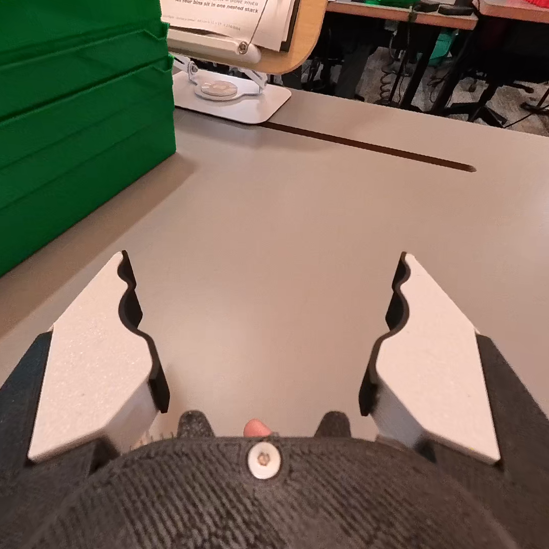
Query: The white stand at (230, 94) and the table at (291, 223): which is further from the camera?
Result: The white stand.
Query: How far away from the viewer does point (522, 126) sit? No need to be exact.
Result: 229 cm.
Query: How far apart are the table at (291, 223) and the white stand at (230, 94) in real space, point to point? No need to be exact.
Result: 32 cm.
